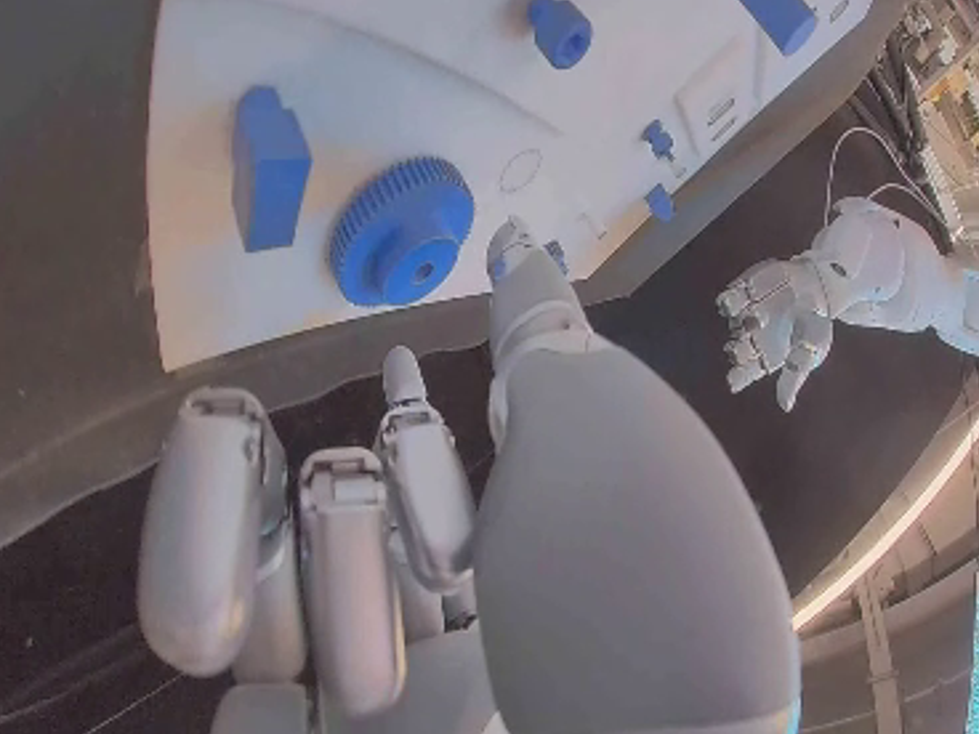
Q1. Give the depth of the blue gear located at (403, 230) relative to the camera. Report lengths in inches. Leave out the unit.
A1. 4.7

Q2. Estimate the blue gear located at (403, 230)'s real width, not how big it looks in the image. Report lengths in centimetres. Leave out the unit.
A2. 5.7

